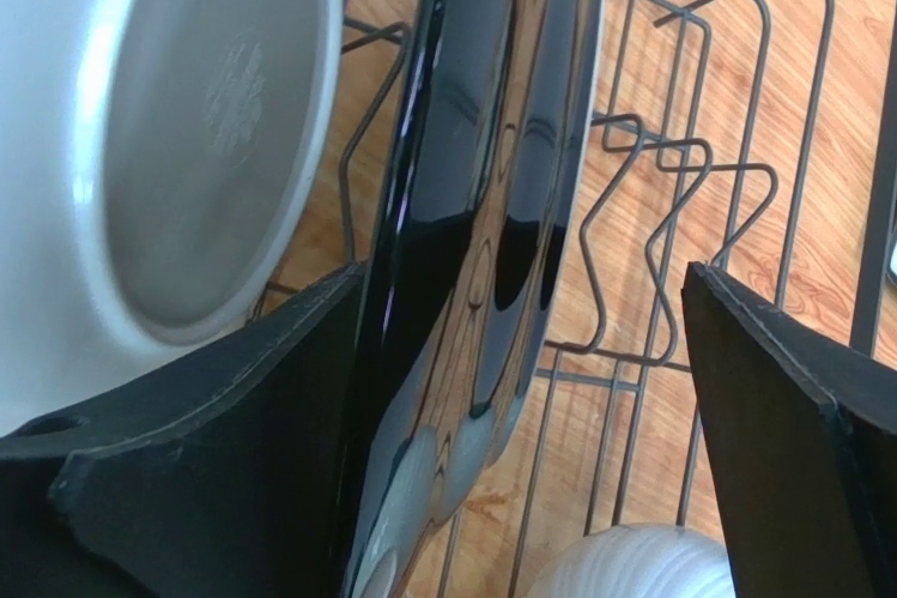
axial distance tip to the dish rack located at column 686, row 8	8.6 in
the dish rack left or right of hand	right
